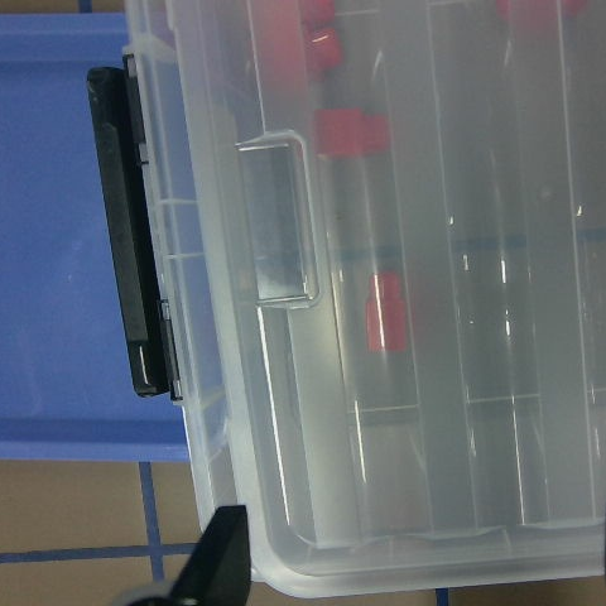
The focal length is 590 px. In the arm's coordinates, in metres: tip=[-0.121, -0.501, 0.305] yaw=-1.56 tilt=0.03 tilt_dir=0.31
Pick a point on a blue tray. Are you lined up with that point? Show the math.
Blue tray: pixel (53, 397)
Going straight down, the gripper lands at: (400, 345)
Error right in the picture ≈ -0.287 m
Error up in the picture ≈ -0.038 m
Picture right, in the arm's axes = (cos(yaw), sin(yaw)) = (cos(-1.56), sin(-1.56)) = (0.011, -1.000)
Picture up, in the arm's axes = (-sin(yaw), cos(yaw)) = (1.000, 0.011)
Move = error right × picture right + error up × picture up = -0.287 × (0.011, -1.000) + (-0.038) × (1.000, 0.011) = (-0.041, 0.287) m
Goal = tip + move = (-0.121, -0.501) + (-0.041, 0.287) = (-0.162, -0.214) m
Distance to move = √((-0.041)² + 0.287²) = 0.290 m
Lined up (within 0.02 m)? 0.290 ≥ 0.02, so no
